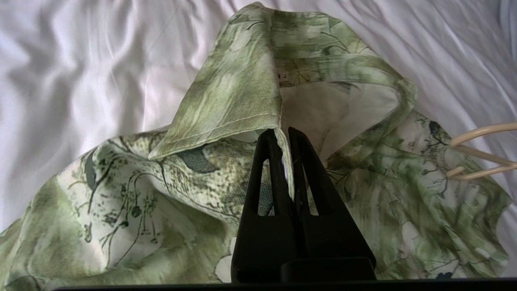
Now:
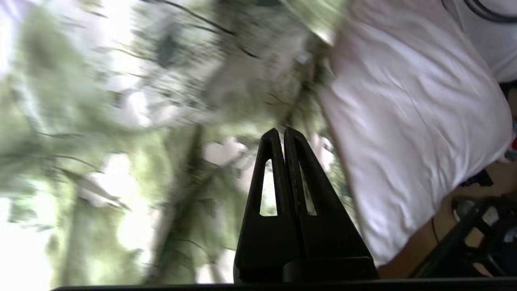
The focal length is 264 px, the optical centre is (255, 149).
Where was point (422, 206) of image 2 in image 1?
out of view
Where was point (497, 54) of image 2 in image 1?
out of view
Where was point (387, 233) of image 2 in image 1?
out of view
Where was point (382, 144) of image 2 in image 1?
out of view
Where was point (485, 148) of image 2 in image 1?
out of view
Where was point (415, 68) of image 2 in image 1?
out of view
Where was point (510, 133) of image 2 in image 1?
out of view
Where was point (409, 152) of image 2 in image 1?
out of view
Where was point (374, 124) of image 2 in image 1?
out of view
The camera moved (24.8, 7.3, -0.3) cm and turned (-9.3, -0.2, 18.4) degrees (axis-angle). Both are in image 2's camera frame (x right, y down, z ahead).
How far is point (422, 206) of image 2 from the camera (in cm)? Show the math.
In image 1: out of view, so can't triangulate
Estimated depth ≈ 34.5 cm
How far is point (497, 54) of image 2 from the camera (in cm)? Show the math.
In image 1: out of view, so can't triangulate
Estimated depth ≈ 81.6 cm
